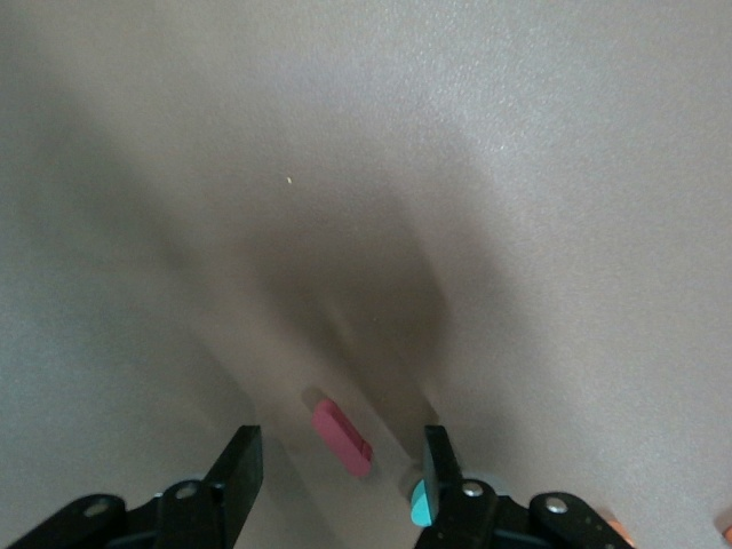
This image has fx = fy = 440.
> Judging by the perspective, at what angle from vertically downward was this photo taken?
15 deg.
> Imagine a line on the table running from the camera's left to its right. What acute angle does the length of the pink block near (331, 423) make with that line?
55 deg.
